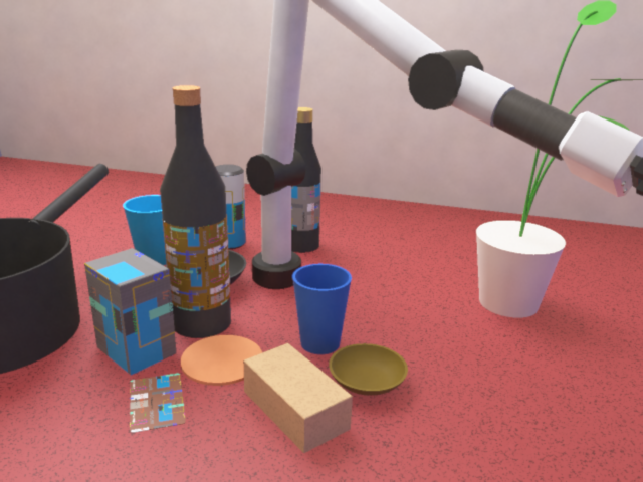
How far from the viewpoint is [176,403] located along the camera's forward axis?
621 mm

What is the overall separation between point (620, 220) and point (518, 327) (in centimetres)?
48.9

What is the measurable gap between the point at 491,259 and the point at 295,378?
1.073ft

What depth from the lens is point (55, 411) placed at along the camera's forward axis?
1.988 feet

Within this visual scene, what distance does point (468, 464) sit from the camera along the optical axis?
552 mm

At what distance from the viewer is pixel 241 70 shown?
1208 millimetres

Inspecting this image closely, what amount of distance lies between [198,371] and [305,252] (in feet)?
1.159

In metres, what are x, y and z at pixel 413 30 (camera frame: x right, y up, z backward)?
(0.097, 0.223, -0.622)

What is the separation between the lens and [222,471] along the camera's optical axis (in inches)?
21.14

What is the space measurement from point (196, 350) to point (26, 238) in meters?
0.295

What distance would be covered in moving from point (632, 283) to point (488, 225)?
26.6cm

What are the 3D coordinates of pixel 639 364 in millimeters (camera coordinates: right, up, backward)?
(382, -148, -708)

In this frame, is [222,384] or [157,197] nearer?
[222,384]

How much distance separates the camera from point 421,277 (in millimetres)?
903

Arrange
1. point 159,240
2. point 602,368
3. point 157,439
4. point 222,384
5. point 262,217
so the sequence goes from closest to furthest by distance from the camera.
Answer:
1. point 157,439
2. point 222,384
3. point 602,368
4. point 262,217
5. point 159,240

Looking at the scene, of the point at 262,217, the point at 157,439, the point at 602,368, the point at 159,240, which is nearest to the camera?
the point at 157,439

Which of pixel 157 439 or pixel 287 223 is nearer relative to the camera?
pixel 157 439

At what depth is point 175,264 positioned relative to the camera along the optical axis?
0.700 m

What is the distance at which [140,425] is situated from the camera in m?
0.589

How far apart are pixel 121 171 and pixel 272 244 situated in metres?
0.677

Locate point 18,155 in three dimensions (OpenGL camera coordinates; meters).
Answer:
(-0.741, 0.210, -1.440)

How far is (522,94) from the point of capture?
56.8 centimetres
